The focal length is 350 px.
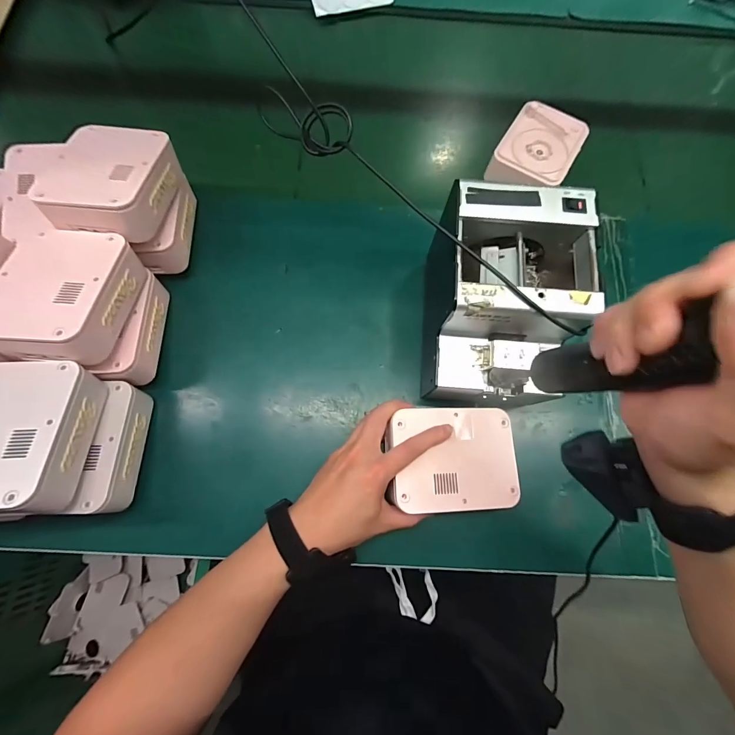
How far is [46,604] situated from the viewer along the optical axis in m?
0.814

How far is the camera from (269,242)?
0.443m

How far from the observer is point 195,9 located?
0.590m

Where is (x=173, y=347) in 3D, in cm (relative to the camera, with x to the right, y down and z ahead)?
(-23.1, -2.4, 41.9)

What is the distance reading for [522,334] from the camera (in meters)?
0.346

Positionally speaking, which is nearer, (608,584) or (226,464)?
(226,464)

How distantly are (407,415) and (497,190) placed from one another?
0.220m

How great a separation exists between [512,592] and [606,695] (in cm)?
38.4

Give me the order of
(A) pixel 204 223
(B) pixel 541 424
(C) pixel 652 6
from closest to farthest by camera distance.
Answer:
(B) pixel 541 424
(A) pixel 204 223
(C) pixel 652 6

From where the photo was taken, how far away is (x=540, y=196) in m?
0.307

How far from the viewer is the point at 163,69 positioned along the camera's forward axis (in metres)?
0.609

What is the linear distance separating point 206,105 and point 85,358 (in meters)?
0.588

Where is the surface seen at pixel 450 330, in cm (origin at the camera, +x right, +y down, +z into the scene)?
(8.2, -3.7, 35.0)

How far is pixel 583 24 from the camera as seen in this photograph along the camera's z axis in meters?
0.597

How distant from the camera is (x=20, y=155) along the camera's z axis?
1.306 ft

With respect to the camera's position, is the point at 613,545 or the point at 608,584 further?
the point at 608,584

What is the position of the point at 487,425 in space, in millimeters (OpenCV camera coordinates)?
(123, 59, 361)

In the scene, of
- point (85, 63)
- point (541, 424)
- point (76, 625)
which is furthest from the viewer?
point (76, 625)

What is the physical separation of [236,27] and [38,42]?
0.307m

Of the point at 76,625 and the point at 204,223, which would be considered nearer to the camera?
the point at 204,223

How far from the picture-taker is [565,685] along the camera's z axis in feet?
2.058

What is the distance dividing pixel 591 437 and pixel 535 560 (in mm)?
252

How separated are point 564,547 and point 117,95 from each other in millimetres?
992
